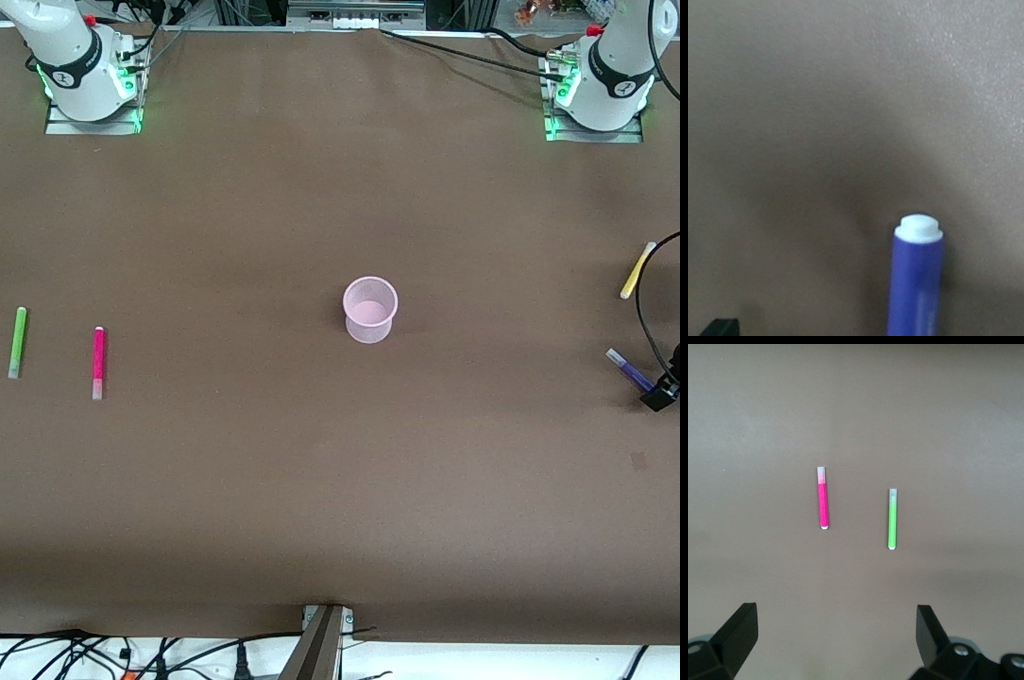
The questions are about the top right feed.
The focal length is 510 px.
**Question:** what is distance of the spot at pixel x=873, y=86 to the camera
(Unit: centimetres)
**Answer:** roughly 15.9 centimetres

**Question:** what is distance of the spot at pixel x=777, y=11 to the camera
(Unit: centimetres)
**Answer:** roughly 15.9 centimetres

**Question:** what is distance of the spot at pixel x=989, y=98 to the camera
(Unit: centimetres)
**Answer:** roughly 15.6 centimetres

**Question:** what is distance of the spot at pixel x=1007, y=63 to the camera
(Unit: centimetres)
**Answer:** roughly 15.3 centimetres

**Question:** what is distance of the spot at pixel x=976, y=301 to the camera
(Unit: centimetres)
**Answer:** roughly 16.8 centimetres

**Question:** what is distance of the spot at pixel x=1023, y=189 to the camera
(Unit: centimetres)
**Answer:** roughly 16.0 centimetres

